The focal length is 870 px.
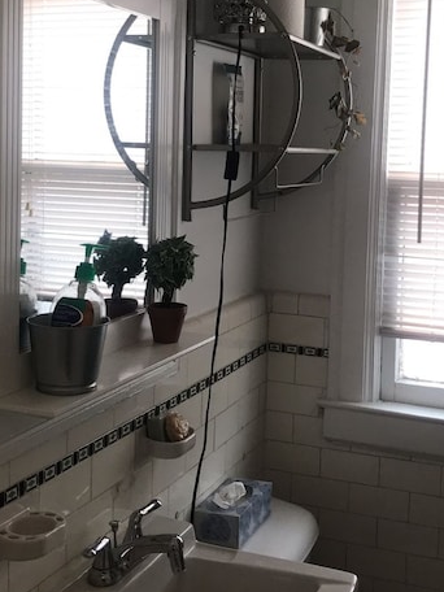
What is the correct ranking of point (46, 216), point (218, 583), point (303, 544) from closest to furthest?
point (46, 216), point (218, 583), point (303, 544)

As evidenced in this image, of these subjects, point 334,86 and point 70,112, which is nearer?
point 70,112

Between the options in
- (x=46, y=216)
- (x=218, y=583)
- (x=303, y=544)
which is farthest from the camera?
(x=303, y=544)

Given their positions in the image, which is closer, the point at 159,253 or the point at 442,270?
the point at 159,253

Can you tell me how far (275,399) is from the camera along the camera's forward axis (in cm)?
263

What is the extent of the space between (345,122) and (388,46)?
0.30 m

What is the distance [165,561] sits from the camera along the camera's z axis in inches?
71.2

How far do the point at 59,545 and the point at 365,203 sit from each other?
4.59 ft

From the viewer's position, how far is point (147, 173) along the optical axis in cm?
177

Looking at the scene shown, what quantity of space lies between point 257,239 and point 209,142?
1.70ft

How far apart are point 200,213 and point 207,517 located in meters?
0.70

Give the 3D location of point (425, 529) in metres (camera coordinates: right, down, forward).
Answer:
(0.57, 0.64, 2.49)

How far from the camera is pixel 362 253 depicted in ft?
8.10

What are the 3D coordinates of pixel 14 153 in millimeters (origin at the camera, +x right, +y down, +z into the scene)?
(-318, -219, 1335)

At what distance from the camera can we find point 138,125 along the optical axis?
1724mm

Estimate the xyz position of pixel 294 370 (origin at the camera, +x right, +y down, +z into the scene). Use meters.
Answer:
(0.21, 0.22, 2.59)

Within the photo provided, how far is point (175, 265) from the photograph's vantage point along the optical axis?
1666 mm

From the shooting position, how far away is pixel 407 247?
2.47 meters

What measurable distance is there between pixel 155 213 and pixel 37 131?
0.44 metres

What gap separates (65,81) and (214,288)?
854mm

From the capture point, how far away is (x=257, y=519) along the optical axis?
2.22m

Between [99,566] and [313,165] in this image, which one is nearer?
[99,566]

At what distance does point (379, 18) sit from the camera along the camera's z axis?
2343 millimetres
